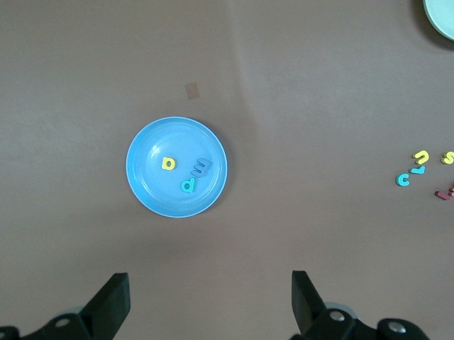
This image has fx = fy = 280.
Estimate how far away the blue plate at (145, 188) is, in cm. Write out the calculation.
True size ≈ 19.9 cm
Edge pixels: (125, 167), (228, 167)
Size in pixels = 228 - 125 = 103 px
Depth = focal length * true size / size in pixels = 280 * 19.9 / 103 = 54.1 cm
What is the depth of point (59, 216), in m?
0.576
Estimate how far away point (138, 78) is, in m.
0.540
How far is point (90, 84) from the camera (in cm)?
54.2
